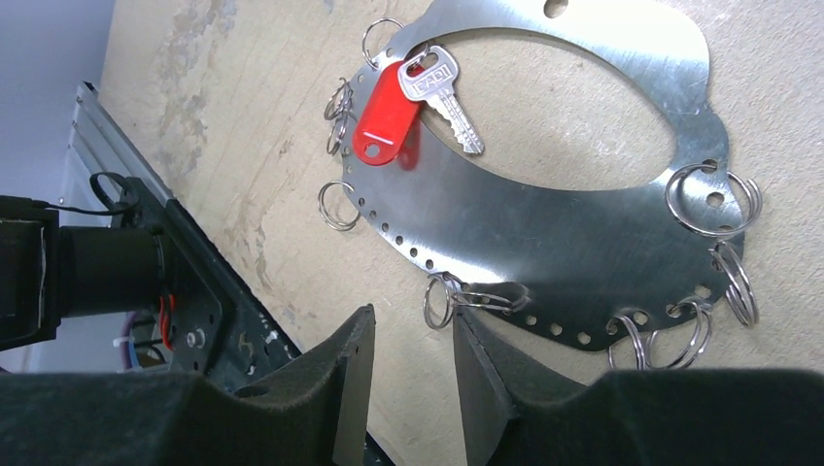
Is the red-tagged key at 390,112 less than 0.2 metres from where the fingers end? yep
Is the silver key at 430,87 less than 0.2 metres from where the fingers end? yep
